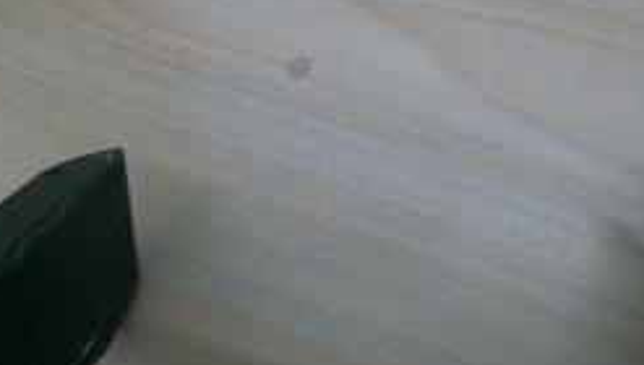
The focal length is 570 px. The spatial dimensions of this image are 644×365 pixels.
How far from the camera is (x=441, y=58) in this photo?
4.51 inches

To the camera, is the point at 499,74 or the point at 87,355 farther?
the point at 499,74

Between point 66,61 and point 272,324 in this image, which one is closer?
point 272,324

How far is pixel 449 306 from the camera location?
96 mm

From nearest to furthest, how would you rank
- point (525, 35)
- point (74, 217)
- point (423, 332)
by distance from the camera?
point (74, 217)
point (423, 332)
point (525, 35)

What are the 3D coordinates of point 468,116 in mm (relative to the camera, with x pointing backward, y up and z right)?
(-109, 13, 29)

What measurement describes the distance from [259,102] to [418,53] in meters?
0.03

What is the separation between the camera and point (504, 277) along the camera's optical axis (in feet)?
0.32

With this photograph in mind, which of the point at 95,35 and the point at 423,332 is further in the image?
the point at 95,35

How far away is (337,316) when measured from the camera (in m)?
0.10

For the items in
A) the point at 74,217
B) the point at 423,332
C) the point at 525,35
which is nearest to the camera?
the point at 74,217

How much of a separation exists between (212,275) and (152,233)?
0.045 feet

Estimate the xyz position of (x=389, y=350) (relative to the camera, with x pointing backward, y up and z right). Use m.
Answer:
(-0.094, -0.027, 0.011)

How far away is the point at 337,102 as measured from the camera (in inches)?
4.39

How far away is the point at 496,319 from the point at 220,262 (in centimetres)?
4.8

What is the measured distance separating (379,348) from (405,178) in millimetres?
30

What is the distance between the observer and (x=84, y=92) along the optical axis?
0.12 meters

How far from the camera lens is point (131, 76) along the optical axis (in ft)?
0.38

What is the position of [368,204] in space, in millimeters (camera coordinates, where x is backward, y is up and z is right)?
(-103, -4, 9)

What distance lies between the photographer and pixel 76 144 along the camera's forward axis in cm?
11.1

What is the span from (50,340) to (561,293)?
3.02 inches

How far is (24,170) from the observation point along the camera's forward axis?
0.11 metres

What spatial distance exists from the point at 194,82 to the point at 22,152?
0.04m
